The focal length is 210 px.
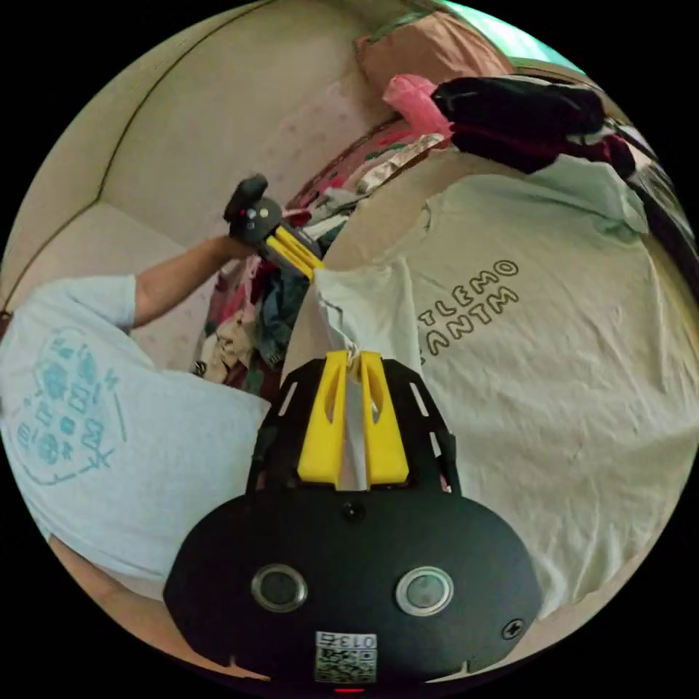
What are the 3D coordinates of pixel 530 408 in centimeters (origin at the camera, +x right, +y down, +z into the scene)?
(14.4, 4.4, 12.3)

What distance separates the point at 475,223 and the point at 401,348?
0.195 m

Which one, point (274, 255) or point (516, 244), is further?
point (274, 255)

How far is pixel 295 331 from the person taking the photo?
1.301 ft

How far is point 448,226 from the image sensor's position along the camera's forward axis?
23.0cm

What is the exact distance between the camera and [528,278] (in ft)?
0.493

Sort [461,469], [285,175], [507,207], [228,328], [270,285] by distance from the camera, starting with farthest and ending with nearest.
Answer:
[285,175]
[228,328]
[270,285]
[507,207]
[461,469]

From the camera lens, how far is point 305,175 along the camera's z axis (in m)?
1.373

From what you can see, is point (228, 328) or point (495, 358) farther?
point (228, 328)

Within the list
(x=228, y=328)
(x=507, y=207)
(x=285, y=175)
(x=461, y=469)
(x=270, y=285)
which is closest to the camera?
(x=461, y=469)

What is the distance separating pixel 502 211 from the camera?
180 mm

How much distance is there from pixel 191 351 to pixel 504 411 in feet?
6.181

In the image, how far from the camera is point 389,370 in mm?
101

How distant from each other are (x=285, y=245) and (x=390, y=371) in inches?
9.91

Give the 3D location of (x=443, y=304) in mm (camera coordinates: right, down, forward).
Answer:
(100, -54, 207)

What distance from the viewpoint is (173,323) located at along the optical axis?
1.290 meters

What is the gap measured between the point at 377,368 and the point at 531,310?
167 mm

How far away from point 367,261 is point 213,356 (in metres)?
1.080

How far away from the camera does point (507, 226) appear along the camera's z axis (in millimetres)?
175

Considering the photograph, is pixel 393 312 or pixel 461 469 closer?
pixel 461 469

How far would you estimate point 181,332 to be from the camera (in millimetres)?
1338

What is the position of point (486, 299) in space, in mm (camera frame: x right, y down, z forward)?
(136, -55, 177)

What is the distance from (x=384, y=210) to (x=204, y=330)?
5.942 feet
